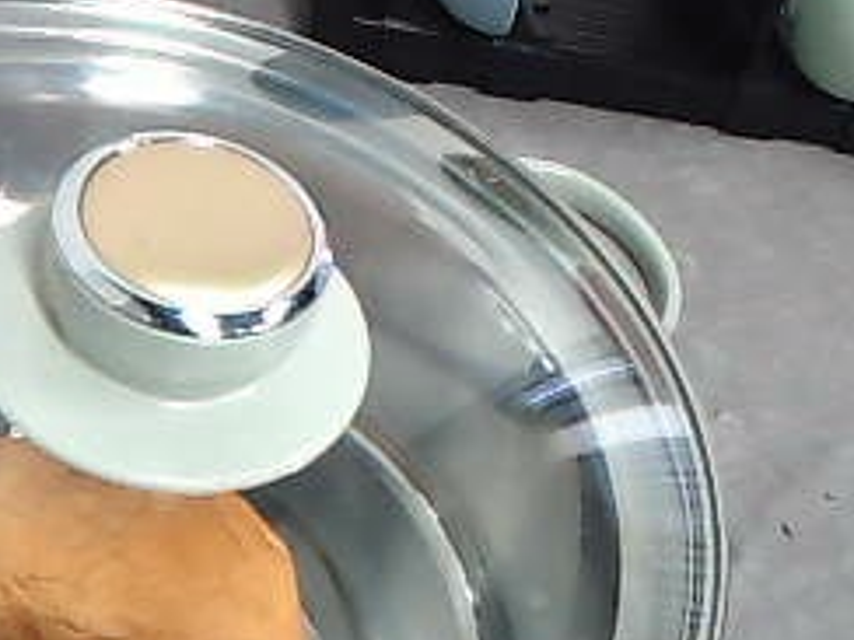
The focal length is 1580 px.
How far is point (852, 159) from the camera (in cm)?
68.8
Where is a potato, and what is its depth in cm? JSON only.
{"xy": [124, 613], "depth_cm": 32.7}
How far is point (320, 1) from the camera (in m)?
0.60
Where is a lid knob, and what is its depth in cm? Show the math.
Location: (166, 326)
Edge pixels: (53, 192), (301, 463)
Apparent size = √((301 − 53)² + (463 − 192)²) = 367 px
Physical size ≈ 6.1 cm
Depth = focal length × physical size ÷ apparent size = 1580 × 6.1 ÷ 367 = 26.3 cm
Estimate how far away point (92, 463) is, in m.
0.27
